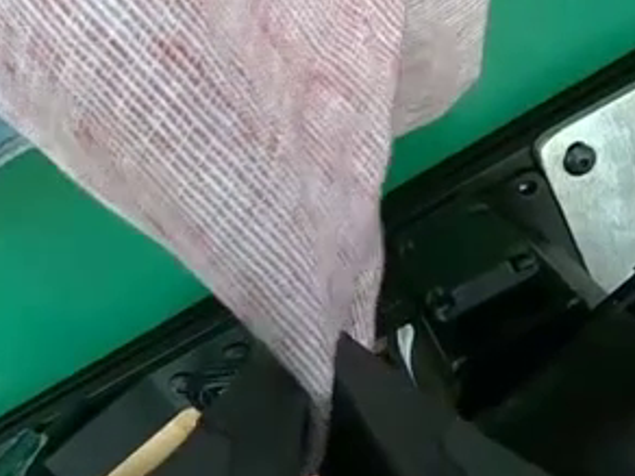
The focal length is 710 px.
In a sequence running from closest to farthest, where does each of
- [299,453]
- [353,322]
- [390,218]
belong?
[299,453]
[353,322]
[390,218]

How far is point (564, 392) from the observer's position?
11.9 cm

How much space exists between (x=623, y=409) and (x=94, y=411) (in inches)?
6.21

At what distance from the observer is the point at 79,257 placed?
0.716 feet

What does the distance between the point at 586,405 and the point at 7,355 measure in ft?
0.615

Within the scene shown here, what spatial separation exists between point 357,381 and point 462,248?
10.0cm

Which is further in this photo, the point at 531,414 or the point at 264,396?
the point at 531,414

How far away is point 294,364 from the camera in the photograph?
0.279 ft

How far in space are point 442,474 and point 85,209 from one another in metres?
0.172

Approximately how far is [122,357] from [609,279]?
5.83 inches

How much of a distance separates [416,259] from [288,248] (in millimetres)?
123

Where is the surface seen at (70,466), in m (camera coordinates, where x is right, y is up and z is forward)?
(-0.075, -0.069, 0.208)

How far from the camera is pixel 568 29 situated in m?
0.210

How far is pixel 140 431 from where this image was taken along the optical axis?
21.6 cm

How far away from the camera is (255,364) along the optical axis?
3.52 inches

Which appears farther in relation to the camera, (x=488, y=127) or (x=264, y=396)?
(x=488, y=127)

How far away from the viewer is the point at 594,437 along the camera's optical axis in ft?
0.361

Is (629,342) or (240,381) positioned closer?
(240,381)

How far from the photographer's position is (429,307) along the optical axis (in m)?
0.196

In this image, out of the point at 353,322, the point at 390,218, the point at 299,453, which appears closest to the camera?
the point at 299,453

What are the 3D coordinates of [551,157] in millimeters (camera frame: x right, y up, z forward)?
(65, 23, 206)

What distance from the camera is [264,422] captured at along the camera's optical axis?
0.072 metres

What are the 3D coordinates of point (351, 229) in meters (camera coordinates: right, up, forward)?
(0.004, 0.001, 0.100)
